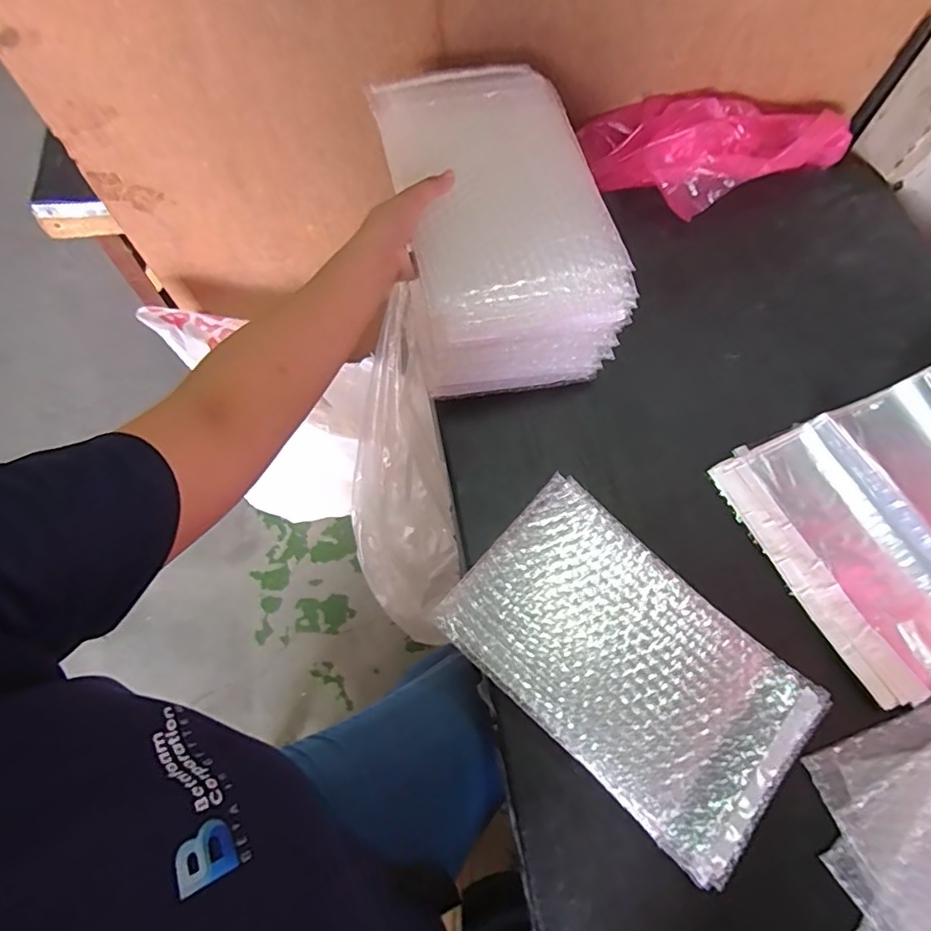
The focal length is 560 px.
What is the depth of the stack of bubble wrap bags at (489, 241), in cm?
60.1
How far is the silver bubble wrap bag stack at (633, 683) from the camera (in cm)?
49.8
